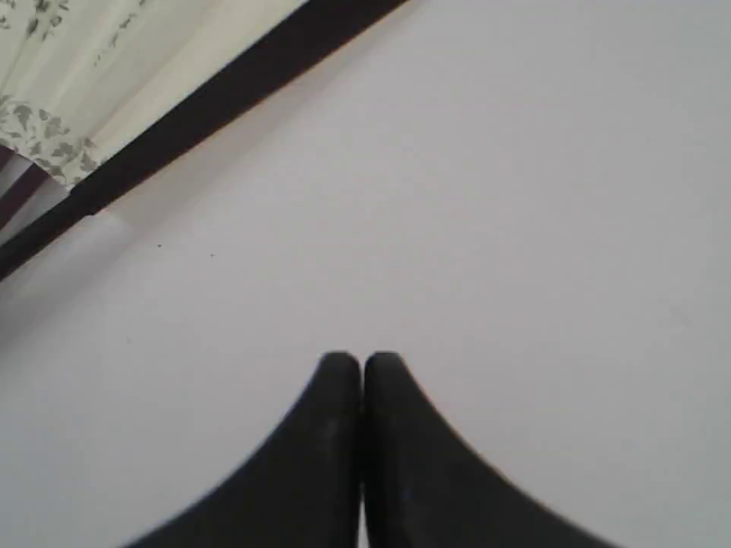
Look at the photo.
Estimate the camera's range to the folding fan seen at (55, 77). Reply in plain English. Roughly 289 mm from the viewpoint.
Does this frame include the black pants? no
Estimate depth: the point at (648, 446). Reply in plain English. I'd say 300 mm.
